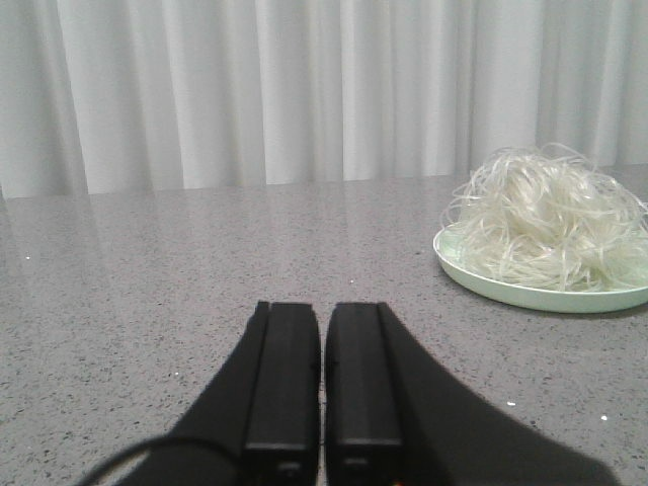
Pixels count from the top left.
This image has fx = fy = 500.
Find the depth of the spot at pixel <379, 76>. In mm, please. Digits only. 767
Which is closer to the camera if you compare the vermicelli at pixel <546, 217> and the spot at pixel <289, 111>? vermicelli at pixel <546, 217>
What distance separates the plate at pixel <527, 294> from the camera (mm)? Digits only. 348
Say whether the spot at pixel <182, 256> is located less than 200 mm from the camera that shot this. no
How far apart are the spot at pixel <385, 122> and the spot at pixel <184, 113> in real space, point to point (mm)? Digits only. 314
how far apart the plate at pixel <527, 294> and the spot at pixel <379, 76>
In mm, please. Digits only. 504
